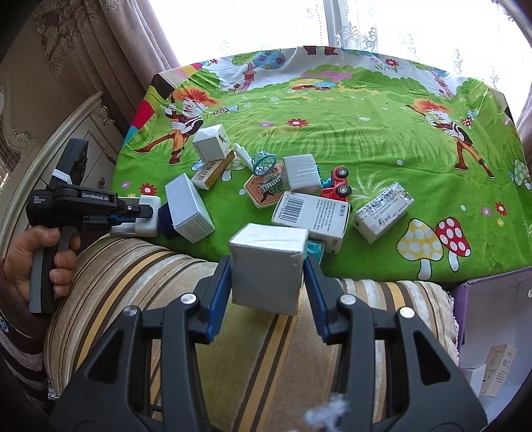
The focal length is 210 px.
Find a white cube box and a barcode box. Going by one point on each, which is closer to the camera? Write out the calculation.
White cube box: at (266, 265), depth ≈ 10.0 cm
Barcode box: at (309, 212), depth ≈ 19.0 cm
Comparison: 10.0 < 19.0
Answer: white cube box
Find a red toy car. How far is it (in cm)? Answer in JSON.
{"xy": [337, 181], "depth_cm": 21.6}
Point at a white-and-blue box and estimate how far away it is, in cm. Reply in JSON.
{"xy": [188, 208], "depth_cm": 22.1}
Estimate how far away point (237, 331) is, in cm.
11.3
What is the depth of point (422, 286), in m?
0.141
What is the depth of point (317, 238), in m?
0.182
